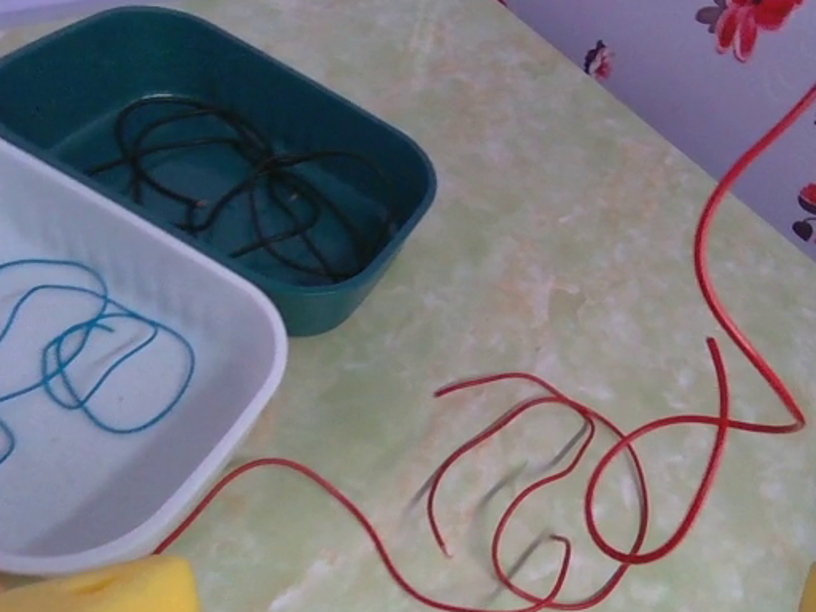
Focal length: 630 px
Q1. If this photo were printed on thin paper and viewed from the front, which side would the white tray located at (x=85, y=498) be on, right or left?
A: left
B: right
A1. A

Q2. To move the teal tray located at (x=53, y=96) farther from the frame's centre, would a right or left pan of the camera help?
A: right
B: left
A2. A

